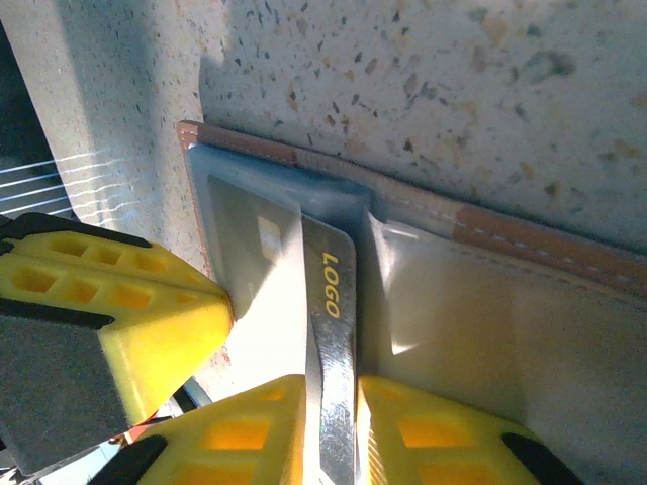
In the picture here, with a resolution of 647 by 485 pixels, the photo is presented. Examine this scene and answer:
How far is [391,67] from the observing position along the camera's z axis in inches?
2.57

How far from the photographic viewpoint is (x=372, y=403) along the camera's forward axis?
7.3cm

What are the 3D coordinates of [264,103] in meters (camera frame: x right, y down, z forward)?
(-0.015, -0.035, 0.097)

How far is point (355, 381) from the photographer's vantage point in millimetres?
91

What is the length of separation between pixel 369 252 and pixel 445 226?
0.018 metres

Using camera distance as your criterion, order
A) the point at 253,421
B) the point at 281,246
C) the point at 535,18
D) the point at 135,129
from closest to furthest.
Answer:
1. the point at 535,18
2. the point at 253,421
3. the point at 281,246
4. the point at 135,129

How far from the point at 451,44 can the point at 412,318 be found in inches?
1.87

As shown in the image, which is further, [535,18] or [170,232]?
[170,232]

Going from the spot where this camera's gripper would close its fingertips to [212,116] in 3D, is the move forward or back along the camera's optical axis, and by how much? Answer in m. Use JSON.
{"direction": "forward", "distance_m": 0.028}

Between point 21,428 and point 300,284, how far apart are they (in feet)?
0.271

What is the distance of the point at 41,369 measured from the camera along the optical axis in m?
0.095

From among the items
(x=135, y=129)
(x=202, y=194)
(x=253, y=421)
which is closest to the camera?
(x=253, y=421)

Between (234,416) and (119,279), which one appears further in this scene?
(119,279)

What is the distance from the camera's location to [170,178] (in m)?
0.171

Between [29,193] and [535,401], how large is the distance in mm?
647

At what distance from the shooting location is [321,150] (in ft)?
0.284

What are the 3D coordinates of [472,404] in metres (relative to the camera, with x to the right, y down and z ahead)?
(0.028, 0.030, 0.074)

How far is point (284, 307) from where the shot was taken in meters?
0.104

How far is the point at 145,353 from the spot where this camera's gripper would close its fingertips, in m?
0.050

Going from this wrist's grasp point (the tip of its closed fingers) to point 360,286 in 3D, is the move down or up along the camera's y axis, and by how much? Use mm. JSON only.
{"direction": "up", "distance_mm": 26}

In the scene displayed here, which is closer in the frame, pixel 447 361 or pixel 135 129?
pixel 447 361

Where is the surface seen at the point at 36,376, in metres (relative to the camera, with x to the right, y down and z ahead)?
(-0.071, 0.032, 0.096)

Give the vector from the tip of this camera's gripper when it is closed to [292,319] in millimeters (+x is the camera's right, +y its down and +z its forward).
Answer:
(-10, -15, 11)

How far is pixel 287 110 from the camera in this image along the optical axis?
0.298ft

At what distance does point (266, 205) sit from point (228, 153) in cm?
2.4

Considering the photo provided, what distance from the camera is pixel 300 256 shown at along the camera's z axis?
8.9cm
